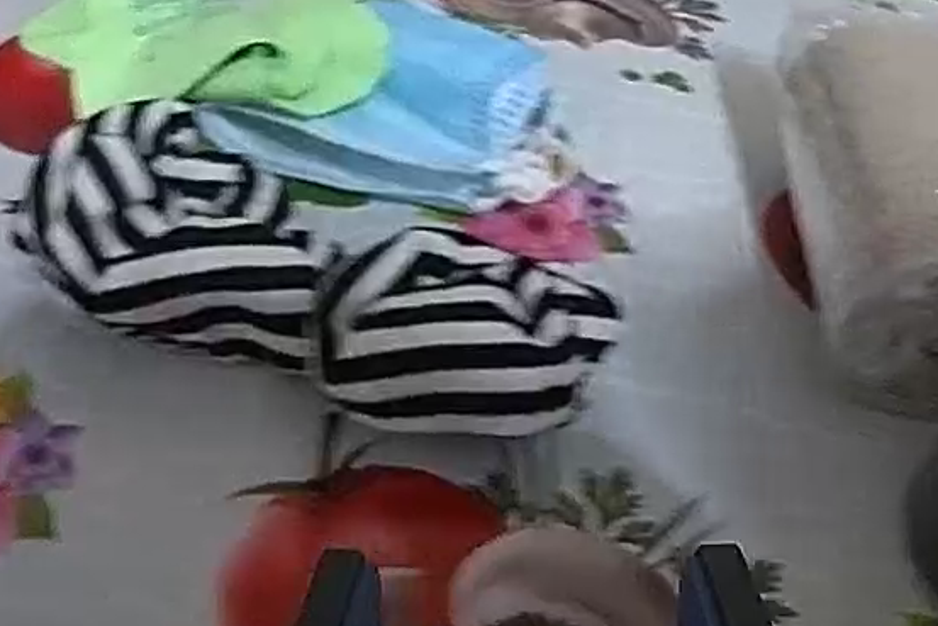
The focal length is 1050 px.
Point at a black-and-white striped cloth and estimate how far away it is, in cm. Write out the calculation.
Position in the image: (443, 329)
Edge pixels: (327, 294), (582, 392)
Span in pixels = √((582 − 327)² + (392 − 294)²) = 273 px
Actual span ≈ 5.8 cm
Depth = focal length × actual span / span in pixels = 1050 × 5.8 / 273 = 22.3 cm
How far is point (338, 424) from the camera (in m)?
0.230
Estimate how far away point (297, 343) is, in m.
0.222
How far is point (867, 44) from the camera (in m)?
0.287
